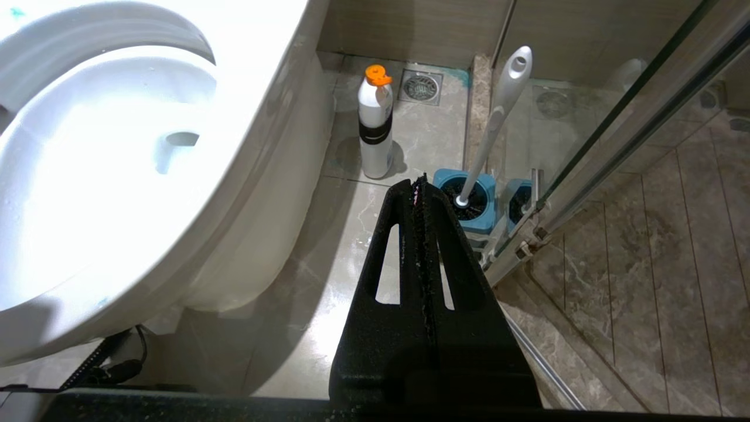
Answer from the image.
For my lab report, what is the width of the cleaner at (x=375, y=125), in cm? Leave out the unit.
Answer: 6
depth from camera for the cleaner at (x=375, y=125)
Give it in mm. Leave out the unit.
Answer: 636
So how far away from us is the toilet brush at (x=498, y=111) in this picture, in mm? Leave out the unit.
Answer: 395
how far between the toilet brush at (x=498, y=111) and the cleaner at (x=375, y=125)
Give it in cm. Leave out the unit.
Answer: 28
